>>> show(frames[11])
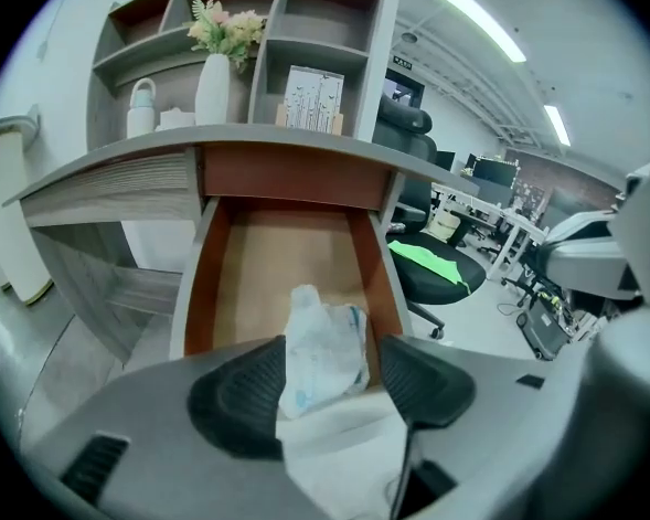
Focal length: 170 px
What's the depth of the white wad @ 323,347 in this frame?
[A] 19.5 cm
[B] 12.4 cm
B
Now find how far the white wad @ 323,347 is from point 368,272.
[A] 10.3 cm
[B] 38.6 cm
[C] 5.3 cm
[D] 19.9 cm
A
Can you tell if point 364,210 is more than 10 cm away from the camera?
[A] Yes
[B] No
A
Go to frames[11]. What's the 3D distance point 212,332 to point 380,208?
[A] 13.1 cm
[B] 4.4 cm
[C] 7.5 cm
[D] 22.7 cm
D
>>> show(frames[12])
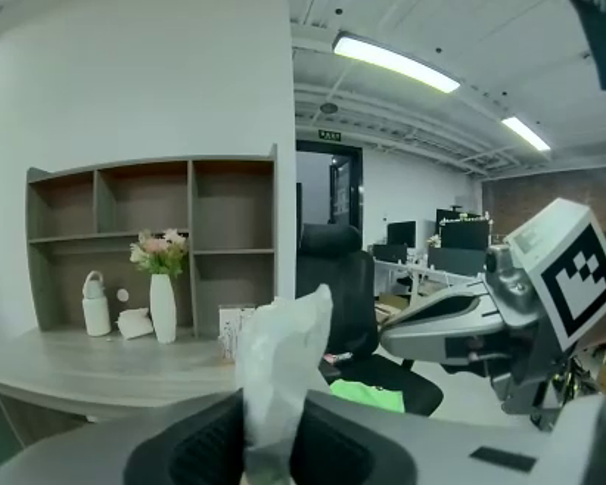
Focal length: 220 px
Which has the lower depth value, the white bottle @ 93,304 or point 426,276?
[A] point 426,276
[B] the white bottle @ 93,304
B
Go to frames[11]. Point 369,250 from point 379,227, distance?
2.9 cm
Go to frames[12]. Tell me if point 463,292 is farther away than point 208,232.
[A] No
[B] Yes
A
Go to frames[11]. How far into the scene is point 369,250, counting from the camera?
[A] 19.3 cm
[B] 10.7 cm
A
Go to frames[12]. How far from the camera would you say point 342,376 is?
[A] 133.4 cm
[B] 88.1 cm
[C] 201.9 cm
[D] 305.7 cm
B
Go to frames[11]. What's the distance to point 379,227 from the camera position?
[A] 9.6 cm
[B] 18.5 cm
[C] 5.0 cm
B
